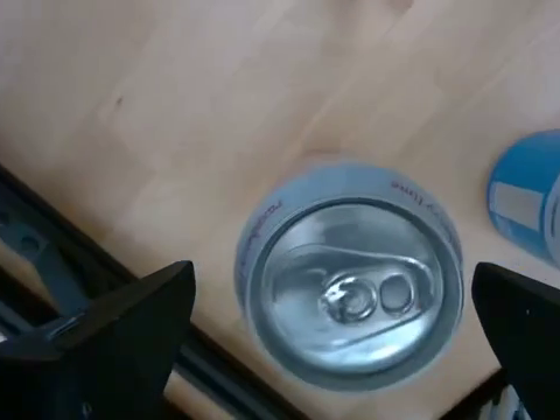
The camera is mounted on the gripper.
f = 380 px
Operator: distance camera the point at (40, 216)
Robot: Looks like 0.212 metres.
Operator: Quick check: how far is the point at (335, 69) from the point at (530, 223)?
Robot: 0.120 metres or so.
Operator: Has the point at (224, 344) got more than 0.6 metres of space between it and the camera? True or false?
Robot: false
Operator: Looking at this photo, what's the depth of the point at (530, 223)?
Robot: I'd estimate 0.162 metres.
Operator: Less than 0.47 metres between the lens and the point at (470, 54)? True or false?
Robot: true
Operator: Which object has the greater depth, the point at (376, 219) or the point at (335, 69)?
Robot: The point at (335, 69) is more distant.
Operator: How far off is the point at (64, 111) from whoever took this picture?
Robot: Roughly 0.217 metres from the viewpoint.
